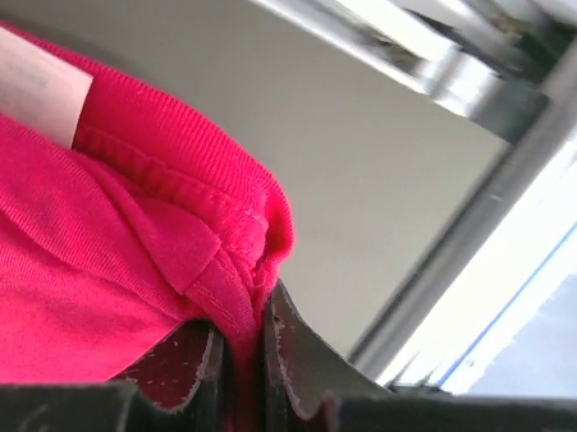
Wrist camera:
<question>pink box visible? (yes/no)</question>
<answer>no</answer>
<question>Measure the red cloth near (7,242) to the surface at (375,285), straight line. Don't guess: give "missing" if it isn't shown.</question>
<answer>17.5 centimeters</answer>
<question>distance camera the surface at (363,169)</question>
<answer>20.1 centimeters</answer>
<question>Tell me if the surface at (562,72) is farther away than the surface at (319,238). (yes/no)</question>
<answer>yes</answer>
